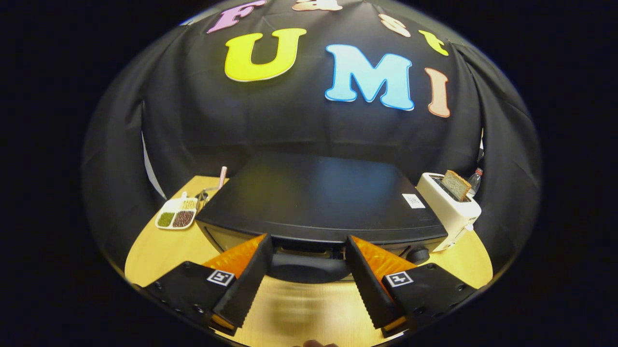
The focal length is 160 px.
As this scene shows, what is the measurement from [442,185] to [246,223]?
44.5 centimetres

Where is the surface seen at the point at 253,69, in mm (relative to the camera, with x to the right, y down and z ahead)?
(-216, -439, 398)

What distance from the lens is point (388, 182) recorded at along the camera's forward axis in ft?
0.795

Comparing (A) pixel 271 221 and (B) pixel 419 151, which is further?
(B) pixel 419 151

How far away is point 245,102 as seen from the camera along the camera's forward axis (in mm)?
469

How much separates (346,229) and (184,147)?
77.7 cm

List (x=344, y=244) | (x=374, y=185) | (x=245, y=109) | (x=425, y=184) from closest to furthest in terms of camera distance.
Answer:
(x=344, y=244) → (x=374, y=185) → (x=425, y=184) → (x=245, y=109)

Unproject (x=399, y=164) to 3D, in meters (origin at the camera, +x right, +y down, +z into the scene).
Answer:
(0.376, -0.055, 0.609)

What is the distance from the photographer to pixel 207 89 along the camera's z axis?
1.357ft

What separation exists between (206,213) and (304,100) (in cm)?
49.6

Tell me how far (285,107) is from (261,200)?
0.442 metres

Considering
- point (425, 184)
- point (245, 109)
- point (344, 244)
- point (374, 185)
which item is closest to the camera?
point (344, 244)

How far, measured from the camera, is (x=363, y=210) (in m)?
0.174

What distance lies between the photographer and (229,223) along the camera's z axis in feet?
0.443

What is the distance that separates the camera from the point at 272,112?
49.7 centimetres

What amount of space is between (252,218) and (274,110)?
0.474 m

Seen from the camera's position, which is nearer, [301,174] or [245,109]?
[301,174]

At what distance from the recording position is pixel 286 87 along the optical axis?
45.3cm

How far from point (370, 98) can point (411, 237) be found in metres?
0.537

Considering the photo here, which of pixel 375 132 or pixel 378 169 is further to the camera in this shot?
pixel 375 132

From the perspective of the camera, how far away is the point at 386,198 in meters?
0.200

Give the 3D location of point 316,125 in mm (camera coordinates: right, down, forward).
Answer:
(9, -206, 527)

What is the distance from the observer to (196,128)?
1.624 feet
